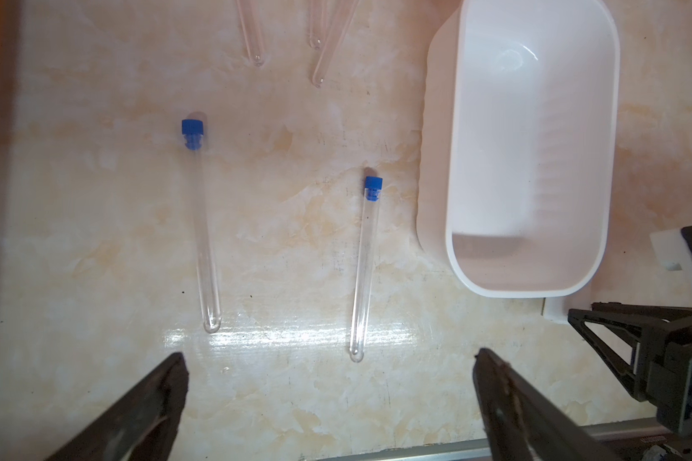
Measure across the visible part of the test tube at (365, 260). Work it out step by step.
Real span: about 16.5 cm
Edges: (356, 362), (374, 176)
Apparent span = sqrt((374 - 356)^2 + (362 - 176)^2) = 187 px
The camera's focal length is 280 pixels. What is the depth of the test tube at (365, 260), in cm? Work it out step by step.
Distance from the camera = focal length * real span / apparent span = 280 * 16.5 / 187 = 24.7 cm
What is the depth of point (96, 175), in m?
0.215
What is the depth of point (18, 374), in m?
0.207
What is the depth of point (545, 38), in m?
0.282
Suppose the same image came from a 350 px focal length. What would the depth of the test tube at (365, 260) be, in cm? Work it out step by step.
Distance from the camera = focal length * real span / apparent span = 350 * 16.5 / 187 = 30.9 cm
